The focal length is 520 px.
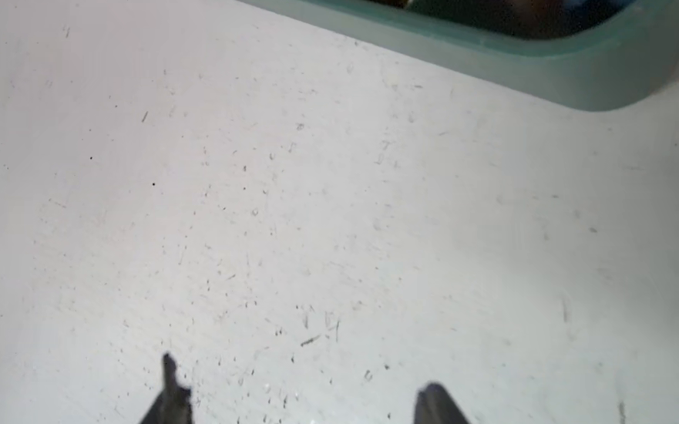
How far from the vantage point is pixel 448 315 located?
8.30 inches

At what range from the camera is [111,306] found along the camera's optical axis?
0.326 m

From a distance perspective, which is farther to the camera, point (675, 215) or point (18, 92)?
point (18, 92)

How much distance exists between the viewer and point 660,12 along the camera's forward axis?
0.106 metres

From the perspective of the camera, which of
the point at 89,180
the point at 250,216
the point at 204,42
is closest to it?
the point at 250,216

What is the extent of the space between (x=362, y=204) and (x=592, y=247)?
9.1 centimetres

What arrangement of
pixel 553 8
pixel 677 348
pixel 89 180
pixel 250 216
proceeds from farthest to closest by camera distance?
1. pixel 89 180
2. pixel 250 216
3. pixel 677 348
4. pixel 553 8

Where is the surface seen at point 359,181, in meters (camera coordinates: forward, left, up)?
(0.239, -0.008, 0.014)

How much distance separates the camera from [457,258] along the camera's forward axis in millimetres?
211

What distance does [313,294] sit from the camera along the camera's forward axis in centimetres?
24.6

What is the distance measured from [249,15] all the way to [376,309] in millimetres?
174

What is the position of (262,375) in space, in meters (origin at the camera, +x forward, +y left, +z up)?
(0.257, 0.037, -0.069)

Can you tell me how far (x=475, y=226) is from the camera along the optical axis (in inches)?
8.19

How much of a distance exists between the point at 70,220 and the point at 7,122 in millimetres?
171

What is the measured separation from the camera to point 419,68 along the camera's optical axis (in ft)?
0.745

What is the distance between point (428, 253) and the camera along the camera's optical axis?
0.715ft

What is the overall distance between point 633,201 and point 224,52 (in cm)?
22.2

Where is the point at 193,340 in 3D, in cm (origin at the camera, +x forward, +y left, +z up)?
(28.4, 7.8, -6.1)

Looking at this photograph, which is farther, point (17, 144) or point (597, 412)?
point (17, 144)

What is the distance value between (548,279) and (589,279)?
0.50 inches

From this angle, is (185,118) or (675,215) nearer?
(675,215)

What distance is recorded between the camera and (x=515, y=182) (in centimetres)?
20.1

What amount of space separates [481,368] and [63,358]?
276mm
